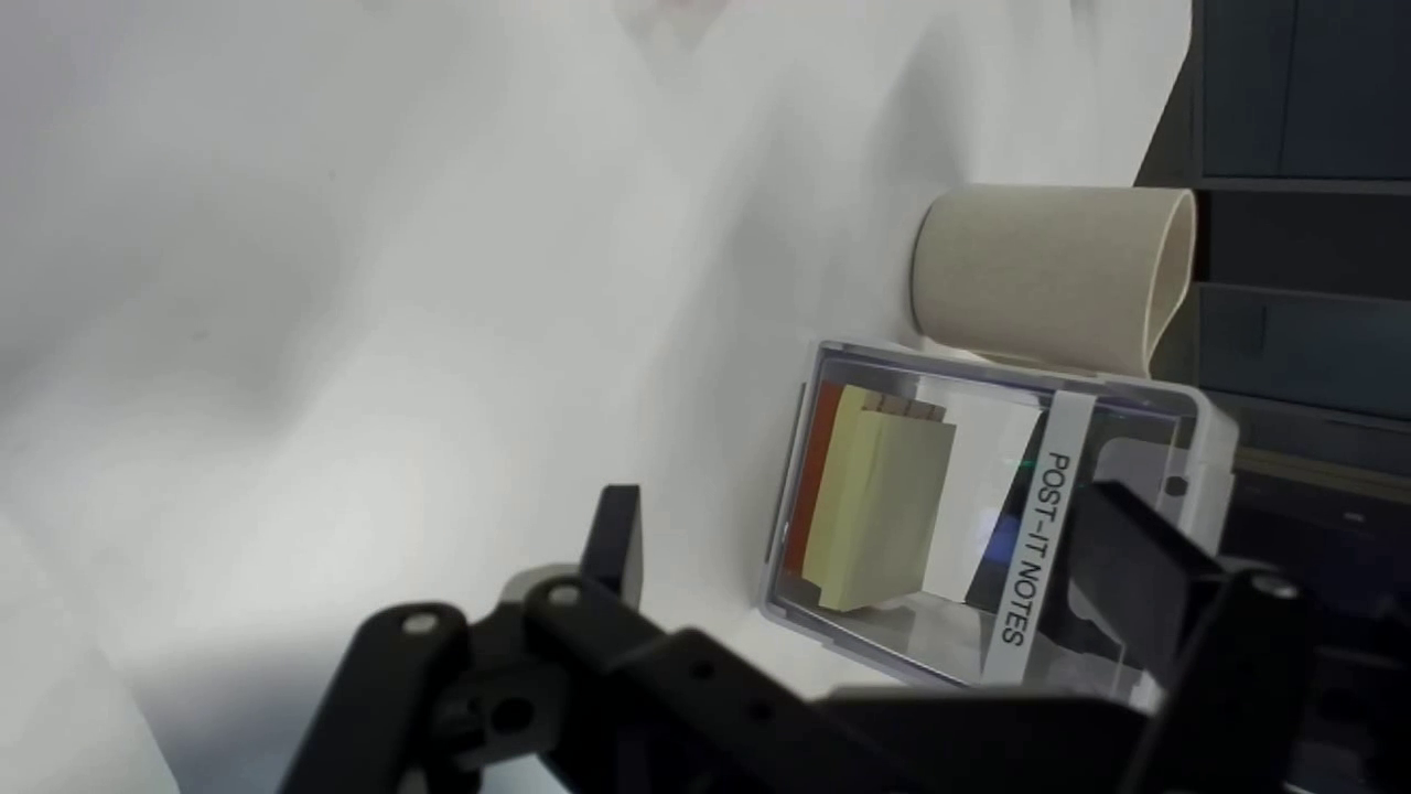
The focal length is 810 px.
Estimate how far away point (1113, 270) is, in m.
0.317
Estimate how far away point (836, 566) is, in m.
0.304
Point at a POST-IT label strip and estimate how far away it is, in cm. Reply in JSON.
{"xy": [1070, 411], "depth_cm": 25.4}
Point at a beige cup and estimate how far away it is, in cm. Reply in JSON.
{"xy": [1051, 266], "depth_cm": 33.2}
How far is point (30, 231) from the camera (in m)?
0.127
